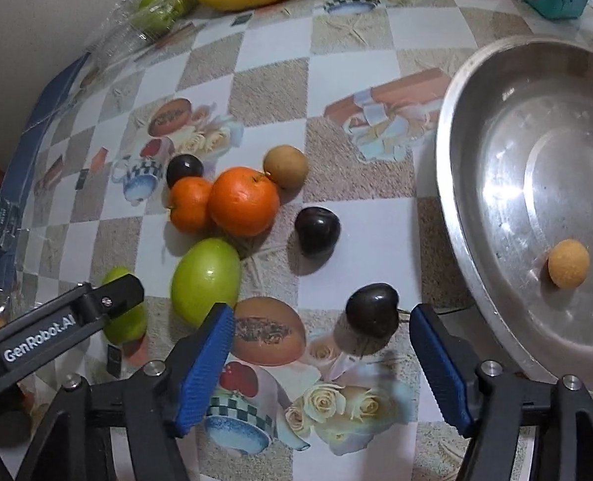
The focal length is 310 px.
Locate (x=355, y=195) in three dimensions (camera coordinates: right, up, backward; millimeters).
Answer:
(34, 26, -170)

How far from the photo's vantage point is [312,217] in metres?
0.152

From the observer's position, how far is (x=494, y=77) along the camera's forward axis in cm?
13.7

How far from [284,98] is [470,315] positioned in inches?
7.33

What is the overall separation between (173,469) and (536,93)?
0.256 m

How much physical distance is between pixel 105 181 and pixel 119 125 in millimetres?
67

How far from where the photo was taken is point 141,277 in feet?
0.677

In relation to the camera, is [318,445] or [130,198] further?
[130,198]

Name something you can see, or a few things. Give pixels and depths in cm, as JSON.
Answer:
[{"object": "tan round fruit", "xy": [567, 263], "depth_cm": 10.4}, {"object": "steel tray", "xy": [475, 98], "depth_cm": 13.7}, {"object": "dark plum", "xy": [372, 310], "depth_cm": 13.2}]

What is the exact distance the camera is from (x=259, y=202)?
15.6 centimetres

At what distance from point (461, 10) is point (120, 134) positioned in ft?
1.144

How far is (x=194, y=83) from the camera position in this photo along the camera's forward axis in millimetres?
242

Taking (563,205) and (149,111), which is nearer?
(563,205)

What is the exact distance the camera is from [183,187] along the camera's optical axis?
6.80 inches

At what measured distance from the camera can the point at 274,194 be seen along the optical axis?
0.163 metres

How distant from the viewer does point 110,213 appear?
238 millimetres

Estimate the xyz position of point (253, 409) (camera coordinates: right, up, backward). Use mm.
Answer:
(-26, -97, -154)

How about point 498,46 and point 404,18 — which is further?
point 404,18
